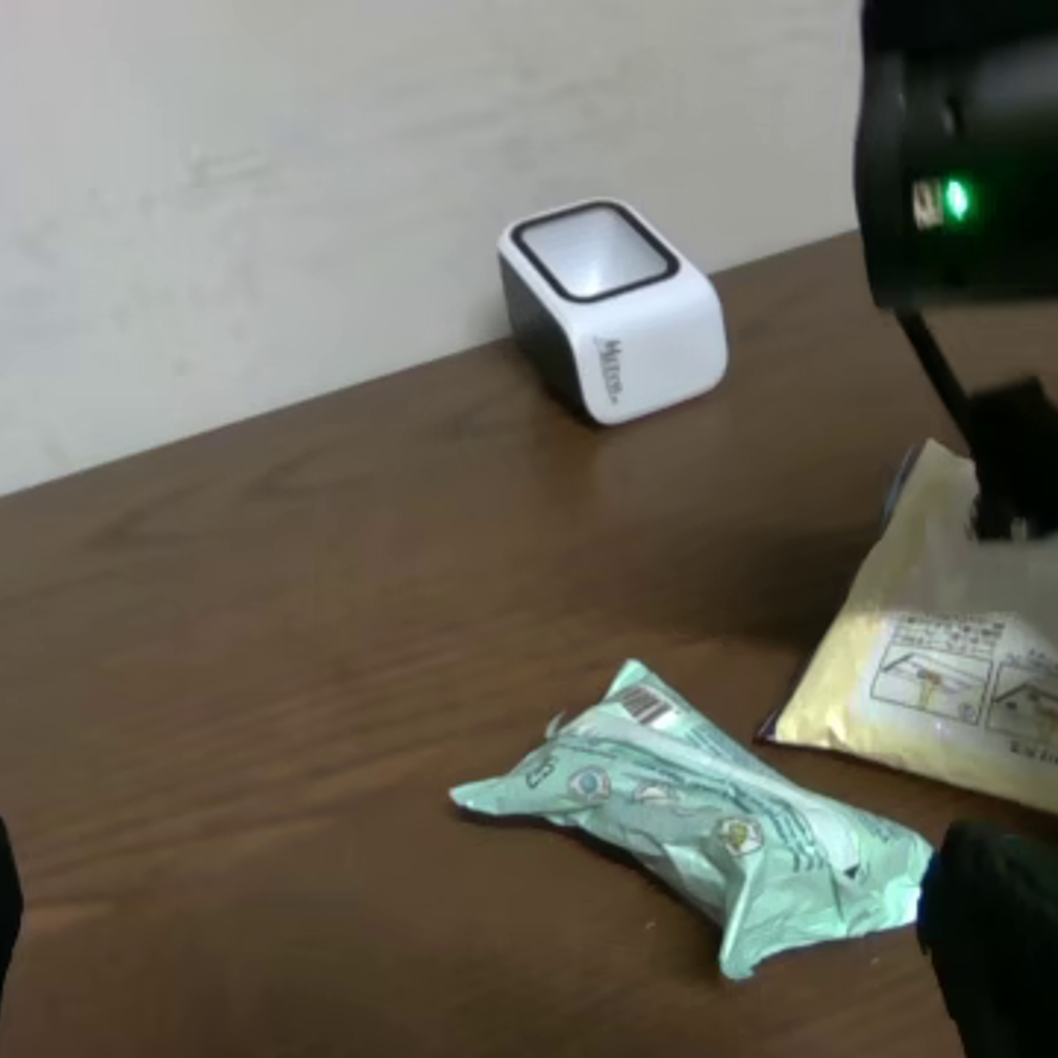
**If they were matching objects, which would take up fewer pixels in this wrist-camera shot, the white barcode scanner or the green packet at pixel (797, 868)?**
the white barcode scanner

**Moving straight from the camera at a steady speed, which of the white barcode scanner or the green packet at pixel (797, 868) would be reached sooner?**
the green packet

